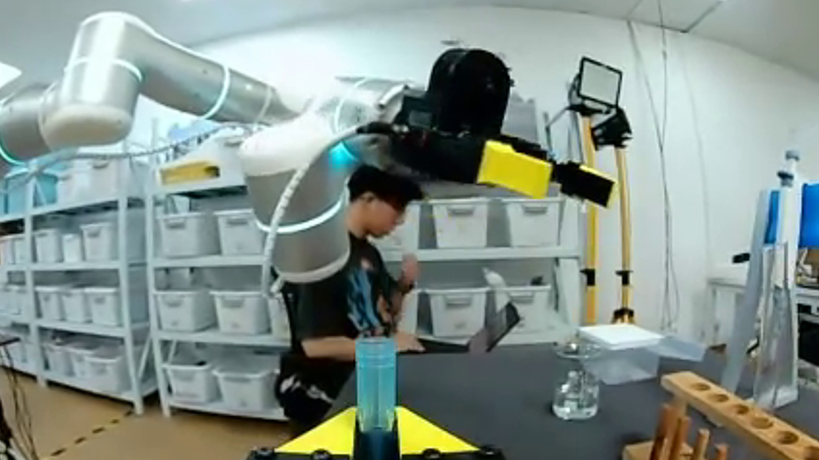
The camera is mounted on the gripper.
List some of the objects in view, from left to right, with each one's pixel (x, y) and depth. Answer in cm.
1. white storage bin: [47, 244]; 225.6 cm
2. white storage bin: [51, 308]; 225.4 cm
3. white storage bin: [56, 354]; 227.5 cm
4. white storage bin: [72, 242]; 223.2 cm
5. white storage bin: [74, 300]; 220.0 cm
6. white storage bin: [176, 310]; 207.5 cm
7. white storage bin: [184, 234]; 202.2 cm
8. white storage bin: [186, 383]; 208.0 cm
9. white storage bin: [240, 312]; 201.2 cm
10. white storage bin: [240, 232]; 203.2 cm
11. white storage bin: [246, 387]; 200.8 cm
12. white storage bin: [406, 236]; 194.0 cm
13. white storage bin: [458, 223]; 189.8 cm
14. white storage bin: [462, 312]; 186.4 cm
15. laptop: [497, 327]; 132.3 cm
16. white storage bin: [532, 223]; 184.8 cm
17. white storage bin: [532, 304]; 184.2 cm
18. clear glass bottle: [576, 395]; 42.1 cm

